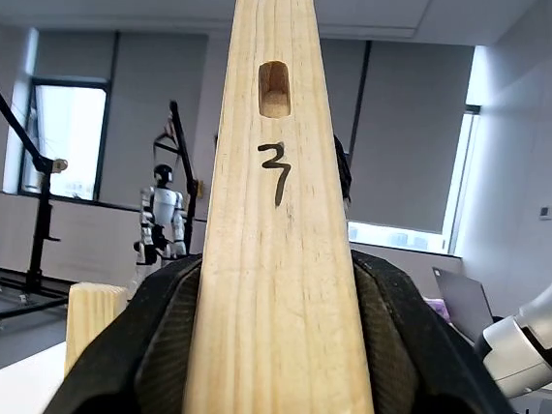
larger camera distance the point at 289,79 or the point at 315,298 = point at 289,79
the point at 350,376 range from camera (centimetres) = 6.2
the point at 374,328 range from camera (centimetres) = 6.7
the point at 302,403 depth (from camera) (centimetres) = 6.0
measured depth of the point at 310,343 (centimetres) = 6.6
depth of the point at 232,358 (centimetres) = 6.5
